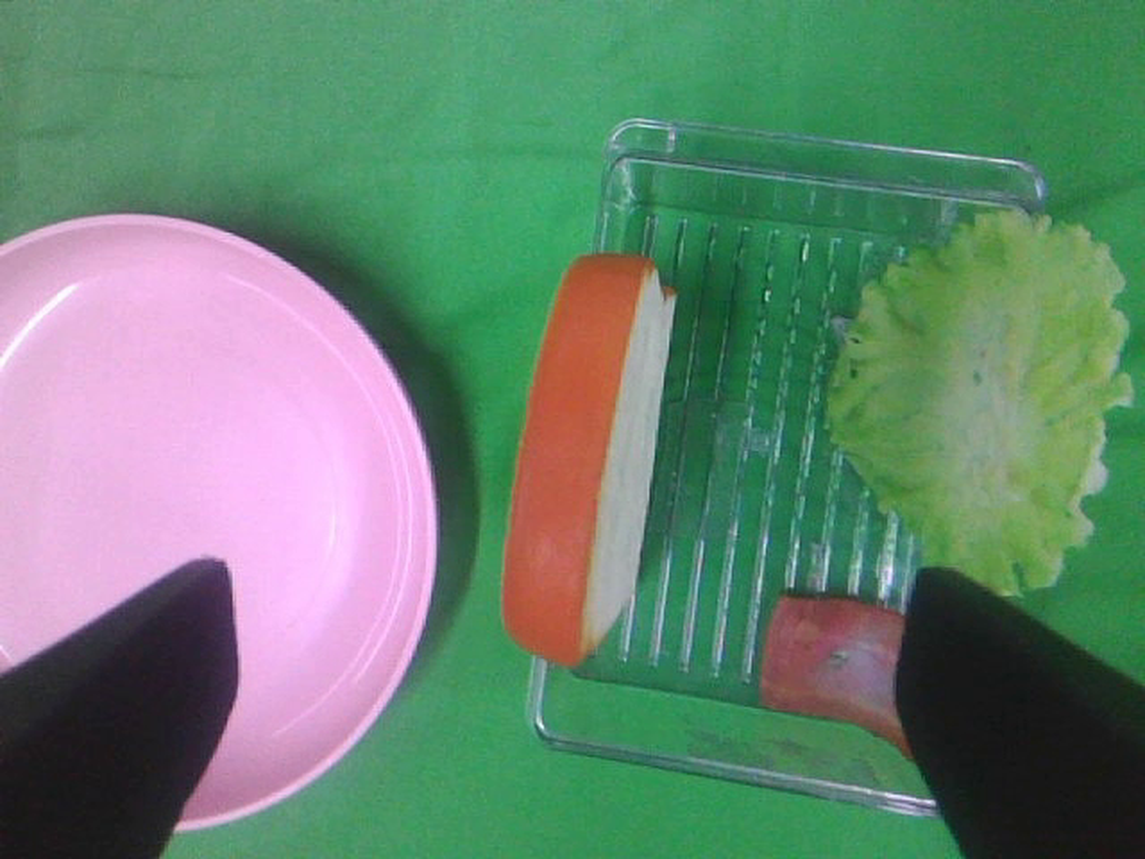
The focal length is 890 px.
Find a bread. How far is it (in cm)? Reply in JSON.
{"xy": [591, 448], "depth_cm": 19.4}
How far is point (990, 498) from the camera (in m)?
0.27
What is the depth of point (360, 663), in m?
0.32
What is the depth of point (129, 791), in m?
0.09
